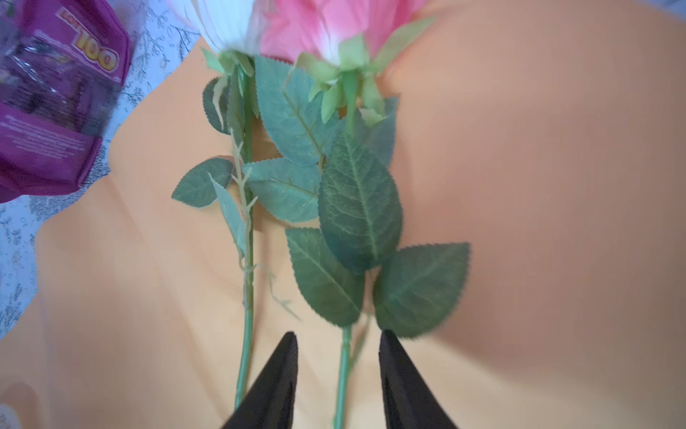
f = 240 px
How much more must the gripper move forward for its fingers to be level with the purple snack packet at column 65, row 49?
It's 158 millimeters.
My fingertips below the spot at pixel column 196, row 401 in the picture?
No.
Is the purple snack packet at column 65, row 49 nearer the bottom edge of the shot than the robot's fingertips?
No.
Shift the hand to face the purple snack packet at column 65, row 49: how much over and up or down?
It needs 208 millimeters left and 107 millimeters up.
